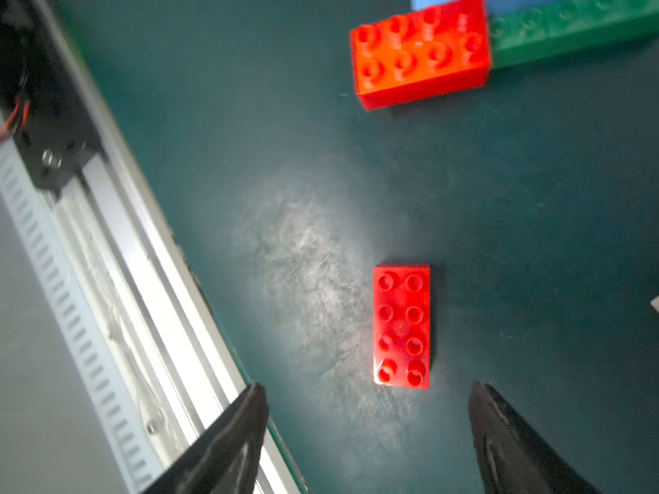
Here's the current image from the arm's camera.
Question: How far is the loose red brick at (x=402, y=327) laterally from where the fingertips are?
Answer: 22 mm to the right

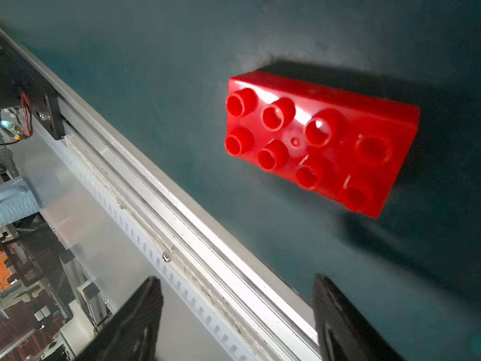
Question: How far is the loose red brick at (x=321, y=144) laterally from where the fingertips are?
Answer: 25 mm to the right

